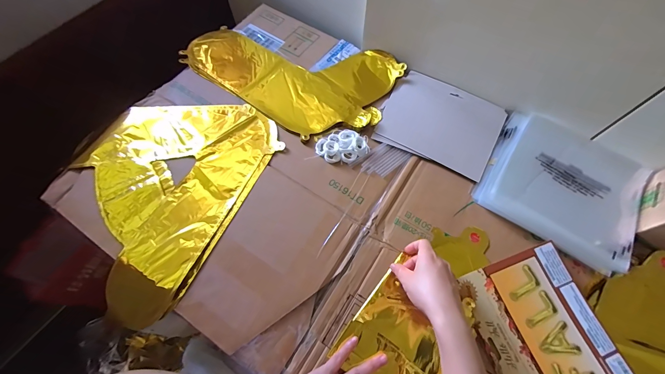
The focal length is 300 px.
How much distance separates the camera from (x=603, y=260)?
447 millimetres

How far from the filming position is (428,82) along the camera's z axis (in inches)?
23.07

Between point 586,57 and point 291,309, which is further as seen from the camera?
point 586,57

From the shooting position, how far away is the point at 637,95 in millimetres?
504

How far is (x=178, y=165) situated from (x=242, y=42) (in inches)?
12.05

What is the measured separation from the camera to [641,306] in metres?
0.44

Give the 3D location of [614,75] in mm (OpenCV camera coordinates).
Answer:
(488, -193, 518)

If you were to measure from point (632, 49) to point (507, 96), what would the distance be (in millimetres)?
189

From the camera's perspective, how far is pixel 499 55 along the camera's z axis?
0.61 m

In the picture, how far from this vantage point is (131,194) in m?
0.49

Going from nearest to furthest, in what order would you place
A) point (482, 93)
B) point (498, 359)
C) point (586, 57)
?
1. point (498, 359)
2. point (586, 57)
3. point (482, 93)

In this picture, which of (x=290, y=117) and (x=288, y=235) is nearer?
(x=288, y=235)

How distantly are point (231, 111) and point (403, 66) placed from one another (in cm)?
34.8

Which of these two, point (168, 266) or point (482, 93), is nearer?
point (168, 266)

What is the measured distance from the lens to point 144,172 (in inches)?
19.93

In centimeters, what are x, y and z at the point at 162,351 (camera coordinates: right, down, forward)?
(-50.7, 49.1, 89.0)

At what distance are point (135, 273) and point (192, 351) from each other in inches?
11.74

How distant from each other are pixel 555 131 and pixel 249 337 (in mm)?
605

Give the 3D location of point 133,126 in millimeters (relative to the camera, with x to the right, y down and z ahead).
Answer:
(-360, -109, 543)

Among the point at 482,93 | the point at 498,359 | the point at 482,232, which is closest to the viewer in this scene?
the point at 498,359

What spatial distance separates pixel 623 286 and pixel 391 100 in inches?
18.79

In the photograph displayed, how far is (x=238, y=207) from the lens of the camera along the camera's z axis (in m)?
0.48

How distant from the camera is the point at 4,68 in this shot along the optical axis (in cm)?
64.2
